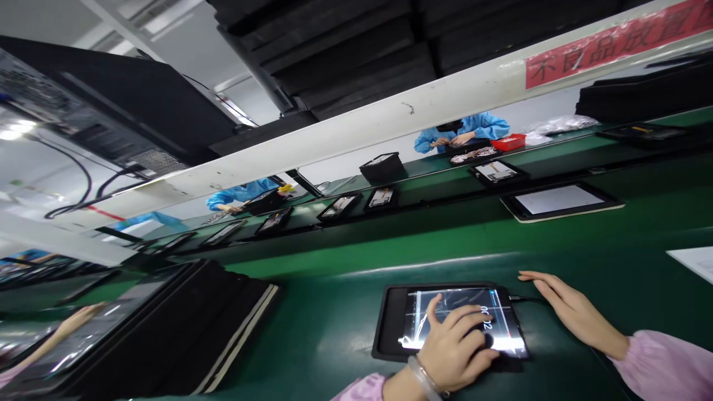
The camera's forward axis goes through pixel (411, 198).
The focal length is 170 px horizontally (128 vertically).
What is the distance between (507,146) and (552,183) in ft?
1.33

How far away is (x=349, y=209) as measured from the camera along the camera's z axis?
863mm

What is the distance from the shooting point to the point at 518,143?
0.88m

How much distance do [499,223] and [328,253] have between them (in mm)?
575

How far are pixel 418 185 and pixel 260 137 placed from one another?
0.66 meters

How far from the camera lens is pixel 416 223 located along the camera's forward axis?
588 mm

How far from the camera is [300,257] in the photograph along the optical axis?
625 mm

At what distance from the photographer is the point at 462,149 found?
1.08 meters

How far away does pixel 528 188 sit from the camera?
59.7 cm

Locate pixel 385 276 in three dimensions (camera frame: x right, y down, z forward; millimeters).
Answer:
(-68, 271, 458)

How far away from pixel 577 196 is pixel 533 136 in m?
0.60

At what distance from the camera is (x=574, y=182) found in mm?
562

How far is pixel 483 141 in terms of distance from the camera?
1062 millimetres

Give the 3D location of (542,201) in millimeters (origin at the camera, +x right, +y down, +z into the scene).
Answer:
(392, 10, 520)

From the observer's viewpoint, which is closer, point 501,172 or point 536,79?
point 536,79

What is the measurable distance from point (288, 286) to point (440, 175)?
80.8 cm

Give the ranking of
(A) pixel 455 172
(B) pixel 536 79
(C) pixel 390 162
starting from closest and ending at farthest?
(B) pixel 536 79, (A) pixel 455 172, (C) pixel 390 162

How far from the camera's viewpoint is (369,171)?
1.01 metres

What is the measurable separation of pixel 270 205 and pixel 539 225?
5.219ft

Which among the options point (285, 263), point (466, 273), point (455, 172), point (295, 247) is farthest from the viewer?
point (455, 172)

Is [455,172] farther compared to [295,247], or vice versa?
[455,172]

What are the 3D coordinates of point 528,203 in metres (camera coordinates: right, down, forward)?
(0.354, 0.017, 0.530)
